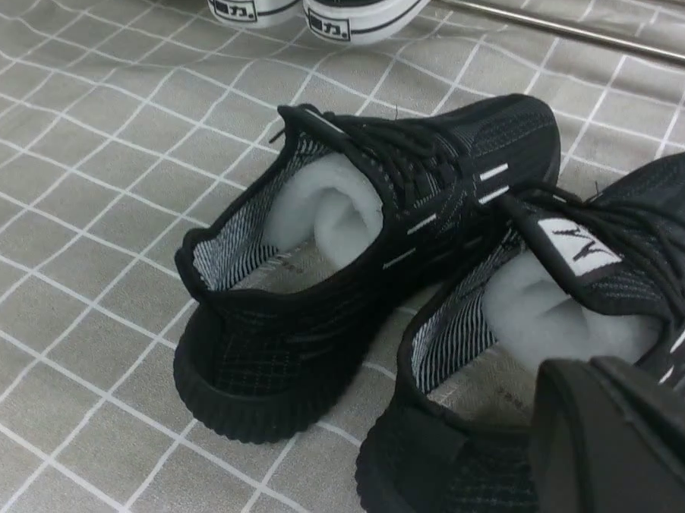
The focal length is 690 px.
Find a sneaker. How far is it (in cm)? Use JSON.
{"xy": [361, 218], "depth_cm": 33.6}
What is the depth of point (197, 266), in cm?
28.8
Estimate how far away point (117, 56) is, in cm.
59.1
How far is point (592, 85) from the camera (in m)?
0.49
